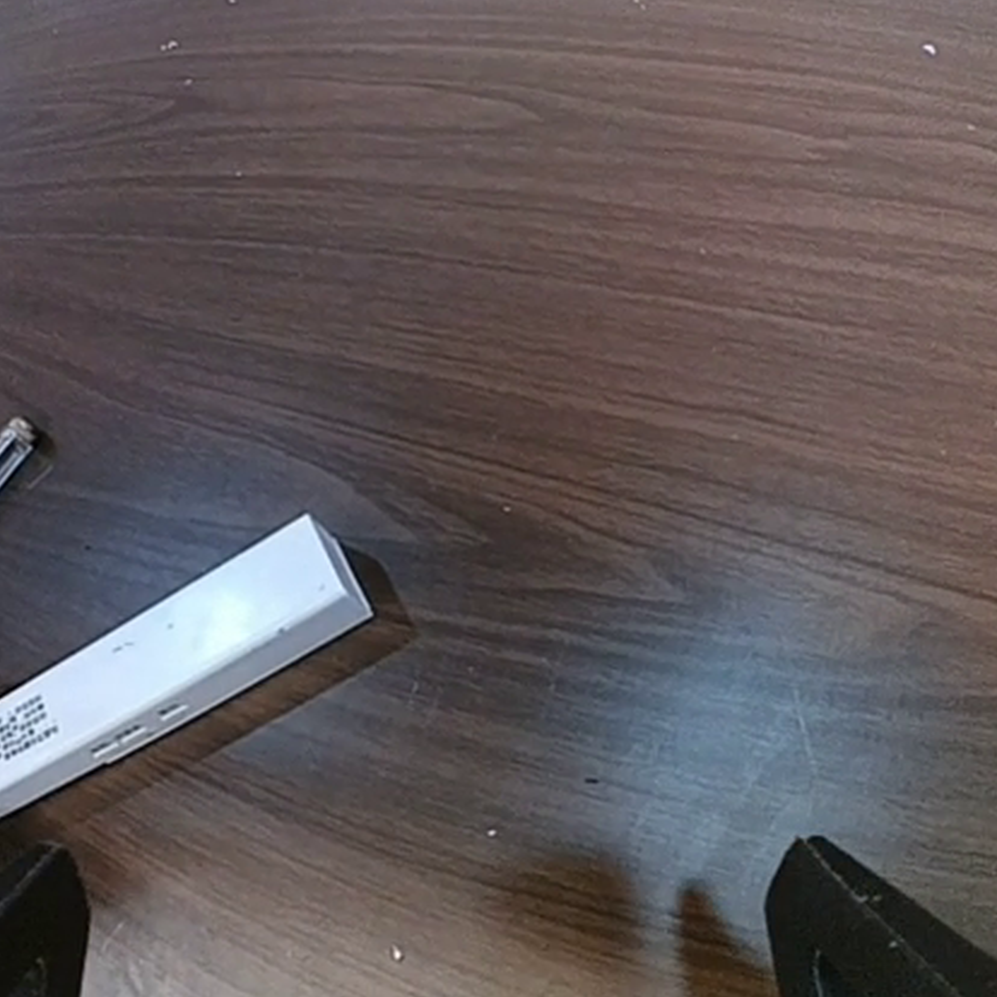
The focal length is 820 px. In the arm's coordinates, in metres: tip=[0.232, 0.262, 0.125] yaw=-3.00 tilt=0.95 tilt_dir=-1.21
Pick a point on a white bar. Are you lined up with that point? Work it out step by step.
White bar: pixel (285, 598)
Spot straight below the gripper: (564, 885)
Error right in the picture ~ -0.068 m
Error up in the picture ~ 0.078 m
Picture right, in the arm's axes = (cos(yaw), sin(yaw)) = (cos(-3.00), sin(-3.00)) = (-0.990, -0.141)
Picture up, in the arm's axes = (-sin(yaw), cos(yaw)) = (0.141, -0.990)
Move = error right * picture right + error up * picture up = -0.068 * (-0.990, -0.141) + 0.078 * (0.141, -0.990) = (0.078, -0.068) m
Goal = tip + move = (0.232, 0.262) + (0.078, -0.068) = (0.310, 0.194) m
Length of the move = sqrt(0.078**2 + (-0.068)**2) = 0.103 m
Lined up (within 0.02 m)? 0.103 >= 0.02, so no
